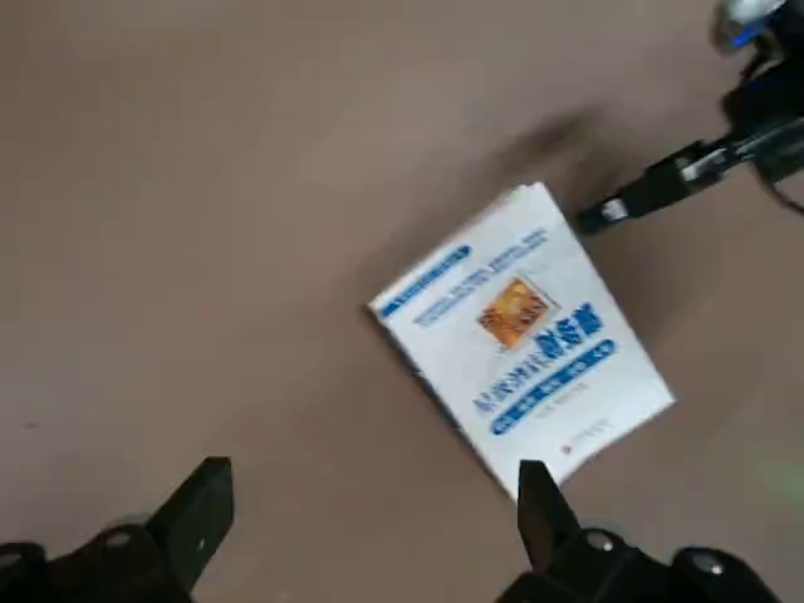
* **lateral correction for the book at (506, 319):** Right.
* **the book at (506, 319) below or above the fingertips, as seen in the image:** Above.
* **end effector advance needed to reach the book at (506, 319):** 26 centimetres.
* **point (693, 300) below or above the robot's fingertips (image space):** Above.
